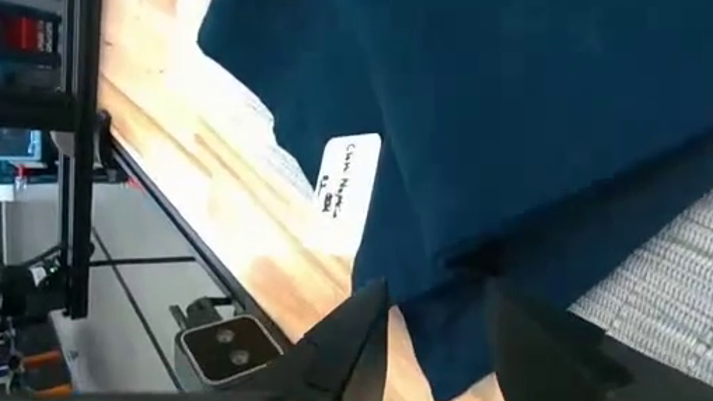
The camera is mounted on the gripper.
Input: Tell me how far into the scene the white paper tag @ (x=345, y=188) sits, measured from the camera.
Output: About 21.6 cm.
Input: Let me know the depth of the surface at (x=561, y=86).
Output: About 13.4 cm.
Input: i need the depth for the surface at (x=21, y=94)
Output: About 50.2 cm.
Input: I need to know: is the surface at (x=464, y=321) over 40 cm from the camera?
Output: No.
